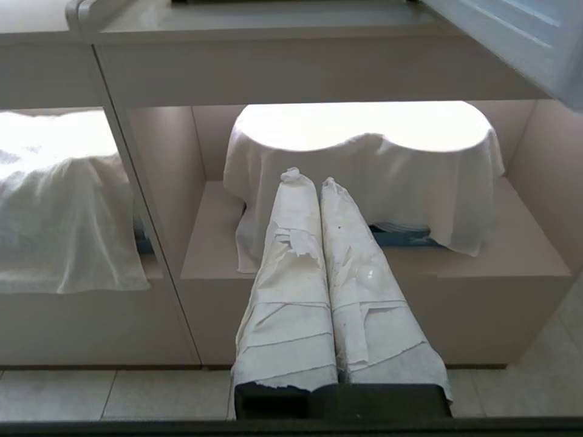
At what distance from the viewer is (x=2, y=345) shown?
1.014 meters

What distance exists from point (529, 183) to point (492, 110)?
7.91 inches

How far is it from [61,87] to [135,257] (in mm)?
390

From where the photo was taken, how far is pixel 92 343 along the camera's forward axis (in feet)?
3.289

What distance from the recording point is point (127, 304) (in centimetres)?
88.9

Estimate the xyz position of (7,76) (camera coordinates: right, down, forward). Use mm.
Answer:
(-397, -199, 543)

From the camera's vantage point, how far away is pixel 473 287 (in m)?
0.859

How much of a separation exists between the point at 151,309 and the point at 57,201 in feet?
1.005

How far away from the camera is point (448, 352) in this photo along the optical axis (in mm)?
1029

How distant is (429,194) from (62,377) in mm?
1078

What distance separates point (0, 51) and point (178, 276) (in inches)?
19.30

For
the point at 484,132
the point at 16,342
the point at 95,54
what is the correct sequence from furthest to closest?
the point at 16,342 > the point at 484,132 > the point at 95,54

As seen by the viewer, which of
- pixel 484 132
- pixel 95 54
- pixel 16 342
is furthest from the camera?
pixel 16 342

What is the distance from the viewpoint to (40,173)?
79.4 centimetres

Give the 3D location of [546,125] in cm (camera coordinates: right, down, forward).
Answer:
(58.3, -21.2, 91.1)

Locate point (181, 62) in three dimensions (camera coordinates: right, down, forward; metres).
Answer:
(-0.150, -0.212, 0.533)

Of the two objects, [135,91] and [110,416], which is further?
[110,416]

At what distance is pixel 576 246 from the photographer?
32.38 inches

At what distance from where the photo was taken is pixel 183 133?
87.6 cm

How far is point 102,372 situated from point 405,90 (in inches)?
42.03

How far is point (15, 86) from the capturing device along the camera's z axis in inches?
21.83

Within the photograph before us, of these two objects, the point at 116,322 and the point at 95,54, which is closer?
the point at 95,54

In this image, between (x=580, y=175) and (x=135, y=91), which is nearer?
(x=135, y=91)
